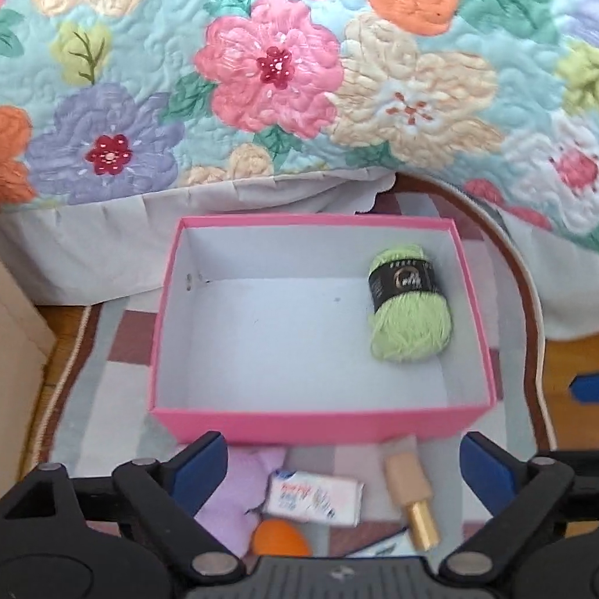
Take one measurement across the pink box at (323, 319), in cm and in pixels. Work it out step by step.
True span ≈ 22.2 cm
Endpoints: (322, 443), (324, 214)
Apparent span = √((324 - 322)² + (443 - 214)²) = 229 px
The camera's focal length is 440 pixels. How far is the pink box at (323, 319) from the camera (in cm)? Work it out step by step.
Distance = focal length × true span / apparent span = 440 × 22.2 / 229 = 42.7 cm
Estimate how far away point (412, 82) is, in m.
0.300
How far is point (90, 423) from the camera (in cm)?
39.9
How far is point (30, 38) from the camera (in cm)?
22.5
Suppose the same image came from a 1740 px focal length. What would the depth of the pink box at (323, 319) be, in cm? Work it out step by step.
Distance = focal length × true span / apparent span = 1740 × 22.2 / 229 = 168.7 cm
